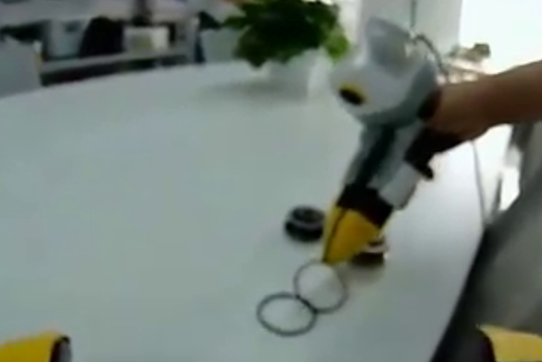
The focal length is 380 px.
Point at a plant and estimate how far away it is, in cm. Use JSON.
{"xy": [281, 29], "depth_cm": 94.1}
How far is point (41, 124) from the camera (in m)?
0.676
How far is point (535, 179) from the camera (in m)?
0.356
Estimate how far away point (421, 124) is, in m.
0.276
